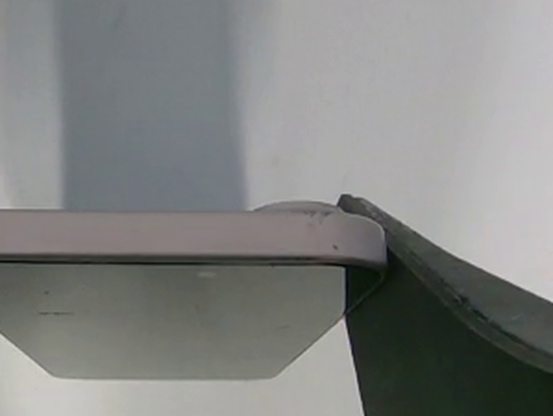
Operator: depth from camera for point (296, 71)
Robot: 20.6 cm or so.
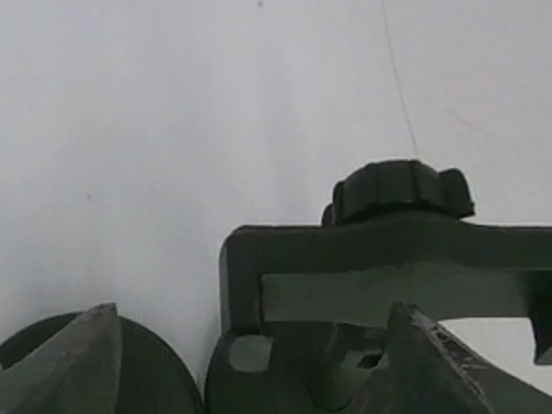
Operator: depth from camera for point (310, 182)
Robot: 38.7 cm or so.
